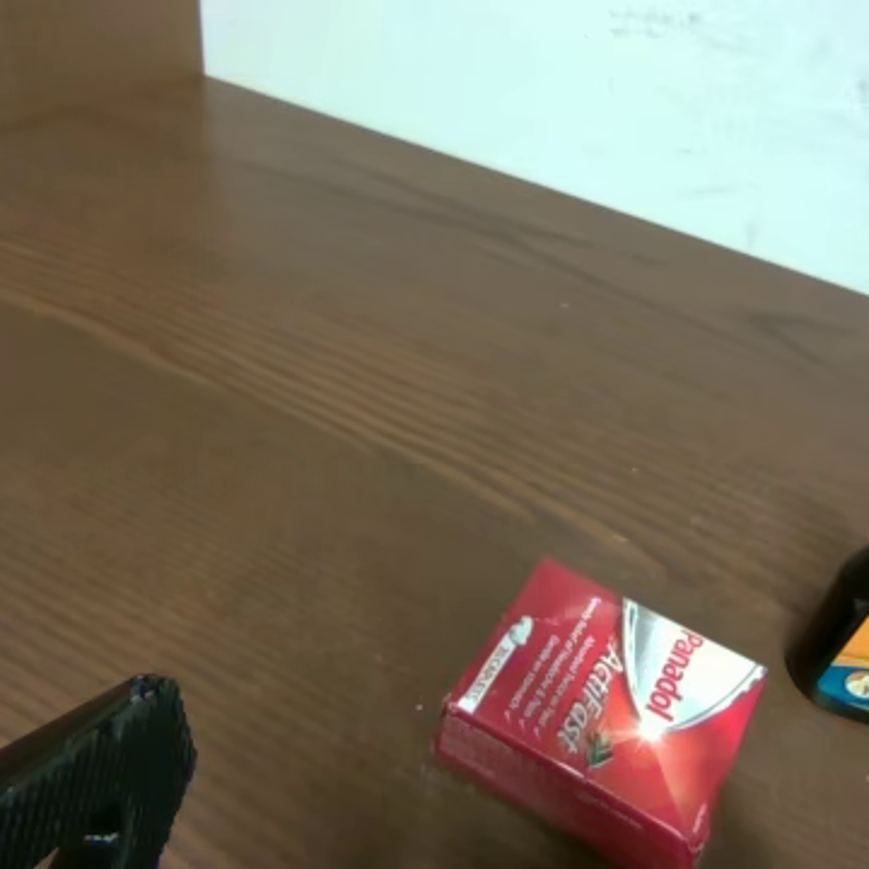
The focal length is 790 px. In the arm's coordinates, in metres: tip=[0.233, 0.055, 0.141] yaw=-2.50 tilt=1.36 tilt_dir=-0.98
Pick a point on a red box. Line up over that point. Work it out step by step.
Red box: at (602, 701)
Going straight down, the gripper lands: below the image
Error right in the image: about 0.046 m
Error up in the image: about 0.085 m
Image right, in the arm's axes = (cos(yaw), sin(yaw)) = (cos(-2.50), sin(-2.50)) = (-0.801, -0.598)
Image up, in the arm's axes = (-sin(yaw), cos(yaw)) = (0.598, -0.801)
Move = error right * image right + error up * image up = 0.046 * (-0.801, -0.598) + 0.085 * (0.598, -0.801) = (0.014, -0.096) m
New position = tip + move = (0.233, 0.055) + (0.014, -0.096) = (0.247, -0.041) m
Length of the move = sqrt(0.014^2 + (-0.096)^2) = 0.097 m
Lined up before moving (within 0.02 m)? 0.097 >= 0.02, so no
